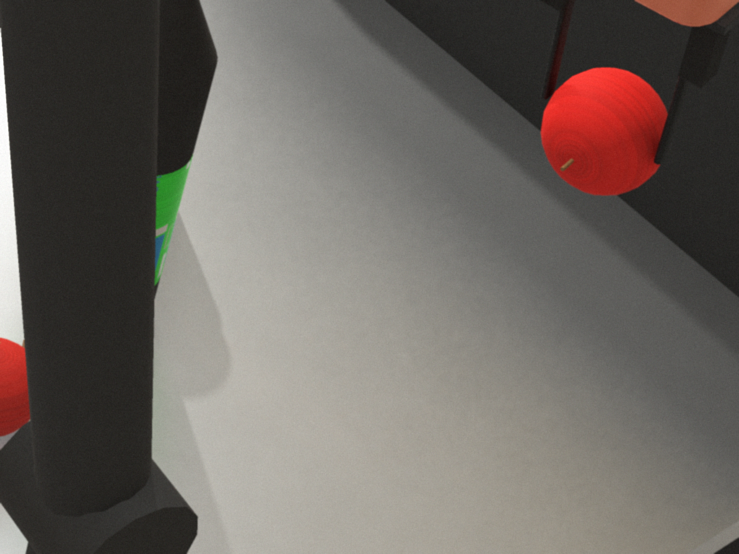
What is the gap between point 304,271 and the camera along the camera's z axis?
4.226ft

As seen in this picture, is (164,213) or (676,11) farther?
(164,213)

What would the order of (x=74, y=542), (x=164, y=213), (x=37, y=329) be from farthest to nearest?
1. (x=164, y=213)
2. (x=74, y=542)
3. (x=37, y=329)

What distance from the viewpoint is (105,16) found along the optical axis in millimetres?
549

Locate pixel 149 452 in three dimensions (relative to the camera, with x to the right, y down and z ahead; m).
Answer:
(-0.110, 0.087, 0.776)

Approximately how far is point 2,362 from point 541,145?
687 millimetres

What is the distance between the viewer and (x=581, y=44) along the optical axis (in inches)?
58.88

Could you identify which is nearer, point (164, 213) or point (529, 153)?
point (164, 213)

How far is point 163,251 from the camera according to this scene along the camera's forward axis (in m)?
1.138

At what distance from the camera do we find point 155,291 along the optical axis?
117.2cm

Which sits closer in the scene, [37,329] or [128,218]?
[128,218]

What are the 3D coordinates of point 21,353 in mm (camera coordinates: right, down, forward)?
(-233, 51, 1041)

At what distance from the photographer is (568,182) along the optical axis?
90.8cm

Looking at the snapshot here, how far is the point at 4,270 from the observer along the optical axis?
118.7cm

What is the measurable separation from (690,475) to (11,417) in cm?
53.5

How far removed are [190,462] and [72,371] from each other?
41.3 cm

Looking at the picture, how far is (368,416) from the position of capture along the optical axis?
1.178 metres

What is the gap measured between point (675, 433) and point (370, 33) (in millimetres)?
571

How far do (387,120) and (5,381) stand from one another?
584 millimetres

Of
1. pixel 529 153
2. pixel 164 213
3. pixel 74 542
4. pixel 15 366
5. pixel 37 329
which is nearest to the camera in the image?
pixel 37 329

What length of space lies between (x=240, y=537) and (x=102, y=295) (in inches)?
17.08

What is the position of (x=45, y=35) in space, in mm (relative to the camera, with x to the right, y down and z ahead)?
(-115, -86, 553)

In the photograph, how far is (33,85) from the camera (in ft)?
1.878
